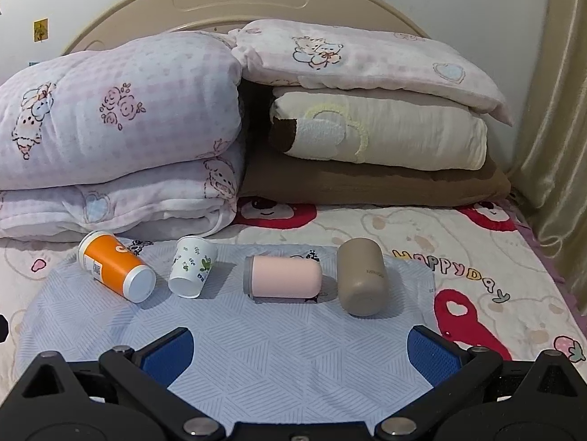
> Would a person facing the camera see the brown cylinder @ (362, 278) to the right of the orange paper cup?
1: yes 2: no
2: no
> As a diptych made by cutting this image in two, which panel shows the orange paper cup, right or left?
1: left 2: right
1: left
